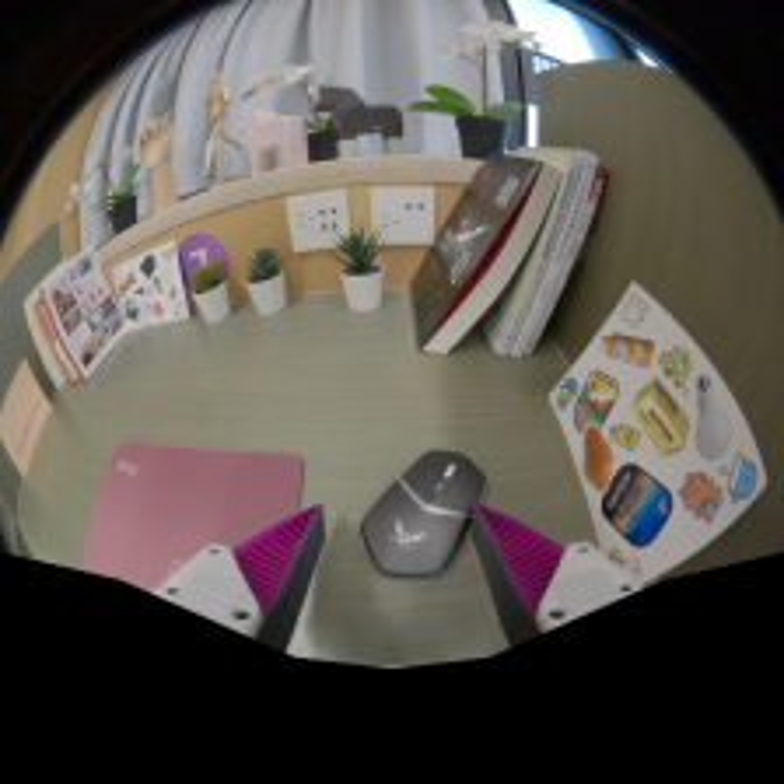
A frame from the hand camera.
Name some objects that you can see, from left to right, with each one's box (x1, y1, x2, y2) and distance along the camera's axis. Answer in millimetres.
1. book: [112, 242, 189, 332]; 420 mm
2. purple round card: [178, 234, 228, 287]; 398 mm
3. small potted succulent: [192, 262, 231, 322]; 399 mm
4. small potted succulent: [245, 248, 287, 315]; 393 mm
5. white power outlet: [287, 189, 350, 252]; 383 mm
6. small potted succulent: [332, 228, 385, 312]; 378 mm
7. black computer mouse: [360, 452, 486, 578]; 176 mm
8. white power outlet: [371, 189, 434, 245]; 381 mm
9. book: [410, 154, 560, 354]; 236 mm
10. book: [483, 147, 598, 357]; 315 mm
11. book: [511, 164, 609, 357]; 263 mm

